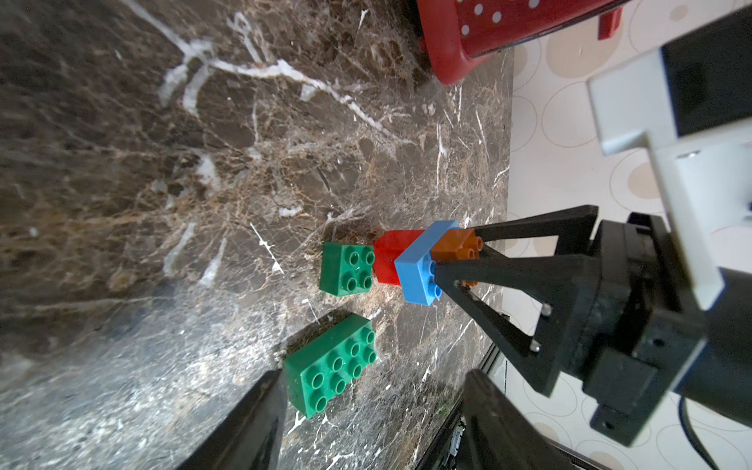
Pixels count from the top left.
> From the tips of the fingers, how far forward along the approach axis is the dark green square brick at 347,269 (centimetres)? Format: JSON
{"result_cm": 8}
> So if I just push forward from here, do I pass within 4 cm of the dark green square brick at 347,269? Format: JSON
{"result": true}
